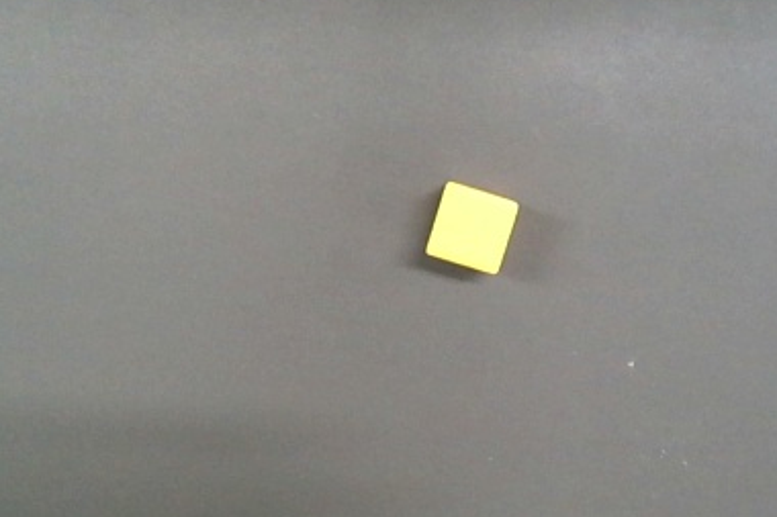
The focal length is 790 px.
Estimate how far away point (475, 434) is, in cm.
59.1
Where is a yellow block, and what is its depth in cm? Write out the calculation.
Pixel: (475, 219)
Edge pixels: (461, 263), (483, 191)
Apparent size = sqrt((483 - 461)**2 + (263 - 191)**2) = 75 px
Physical size ~ 4.9 cm
Distance from the camera = focal length * physical size / apparent size = 790 * 4.9 / 75 = 51.6 cm
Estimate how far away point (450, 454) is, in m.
0.594
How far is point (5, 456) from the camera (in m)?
0.609
